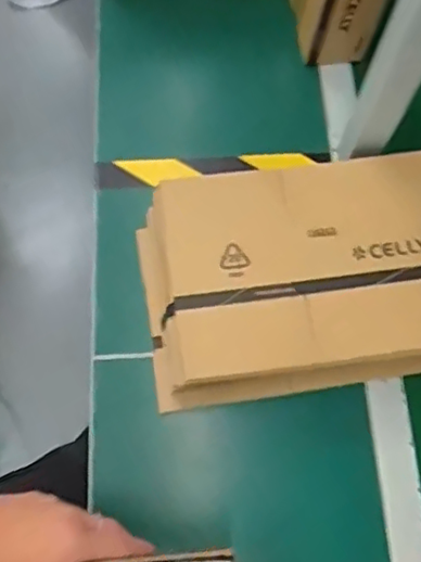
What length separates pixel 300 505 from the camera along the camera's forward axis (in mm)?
857

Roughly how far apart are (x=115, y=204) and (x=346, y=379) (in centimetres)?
35.0

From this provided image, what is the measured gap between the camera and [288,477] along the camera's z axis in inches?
34.32

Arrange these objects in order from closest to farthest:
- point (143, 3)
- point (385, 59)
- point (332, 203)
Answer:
1. point (385, 59)
2. point (332, 203)
3. point (143, 3)

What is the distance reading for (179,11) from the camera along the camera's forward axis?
1.019 meters

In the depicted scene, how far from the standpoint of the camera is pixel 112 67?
1148 millimetres

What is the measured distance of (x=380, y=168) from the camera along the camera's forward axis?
28.87 inches

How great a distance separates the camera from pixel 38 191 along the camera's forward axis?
1664mm

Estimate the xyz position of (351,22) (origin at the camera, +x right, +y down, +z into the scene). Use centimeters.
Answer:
(17.6, -32.4, 81.0)

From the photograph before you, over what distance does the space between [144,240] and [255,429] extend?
0.295m

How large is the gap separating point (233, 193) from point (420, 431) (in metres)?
0.497

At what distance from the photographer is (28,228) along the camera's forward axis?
1.616 m

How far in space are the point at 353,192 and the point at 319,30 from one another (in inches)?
10.07

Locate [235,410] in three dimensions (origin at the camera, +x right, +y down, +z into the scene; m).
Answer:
(0.033, 0.170, 0.895)

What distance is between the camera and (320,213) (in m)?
0.710

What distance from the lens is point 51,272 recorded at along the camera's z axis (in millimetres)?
1606

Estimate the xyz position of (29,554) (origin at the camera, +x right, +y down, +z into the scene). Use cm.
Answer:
(-12.9, 19.5, 49.0)

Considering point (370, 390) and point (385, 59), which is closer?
point (385, 59)

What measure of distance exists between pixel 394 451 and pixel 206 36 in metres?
0.706

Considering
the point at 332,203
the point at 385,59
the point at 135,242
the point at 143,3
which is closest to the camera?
the point at 385,59

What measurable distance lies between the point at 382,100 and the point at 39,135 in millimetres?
1418

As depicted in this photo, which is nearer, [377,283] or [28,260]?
[377,283]

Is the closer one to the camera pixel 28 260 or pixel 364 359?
pixel 364 359
